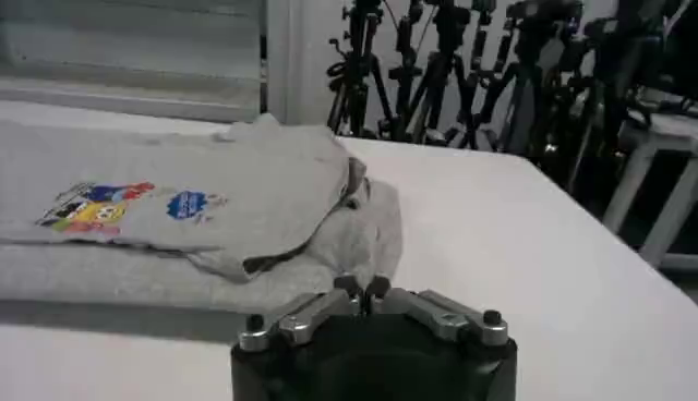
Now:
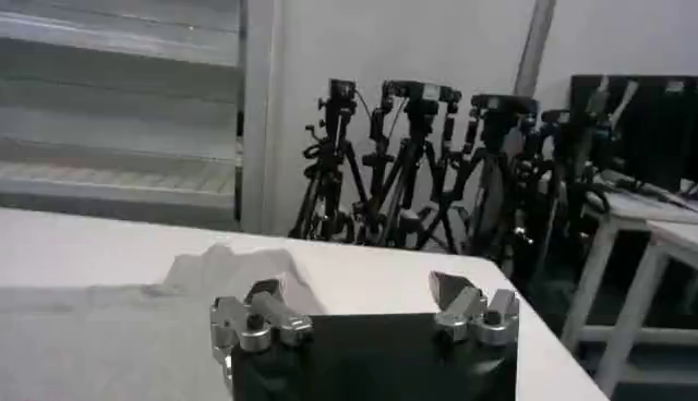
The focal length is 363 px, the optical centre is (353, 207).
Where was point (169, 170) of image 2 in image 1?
[193, 88]
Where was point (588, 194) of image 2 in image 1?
[629, 110]
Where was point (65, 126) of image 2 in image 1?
[88, 46]
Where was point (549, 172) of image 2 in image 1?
[586, 92]
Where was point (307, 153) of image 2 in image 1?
[330, 71]
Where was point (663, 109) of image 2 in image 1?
out of view
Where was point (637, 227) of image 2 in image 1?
[679, 146]
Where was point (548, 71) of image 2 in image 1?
out of view
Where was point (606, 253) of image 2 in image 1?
[642, 174]
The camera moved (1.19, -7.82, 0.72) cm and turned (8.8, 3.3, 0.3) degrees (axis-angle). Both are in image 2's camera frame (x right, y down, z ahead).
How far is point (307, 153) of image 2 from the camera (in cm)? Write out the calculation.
Same point in image 1: (330, 71)
Lens distortion: small
Without the rotation = (330, 71) rotated by (-8.8, -3.3, -0.3) degrees = (310, 131)
Parallax in y = 131 − 153 = -22 px
Pixels from centre = 131 − 207 = -76 px
Depth = (focal length × move down − pixels from centre × move ahead) ÷ parallax = (363 × (-7.82) − (-76) × 0.72) ÷ (-22) = (-2838.66 − (-54.72)) ÷ (-22) = -2783.94 ÷ (-22) = 126.5 cm
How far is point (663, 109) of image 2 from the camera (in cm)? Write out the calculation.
Same point in image 1: out of view, so can't triangulate
Depth by eye ≈ 111.8 cm
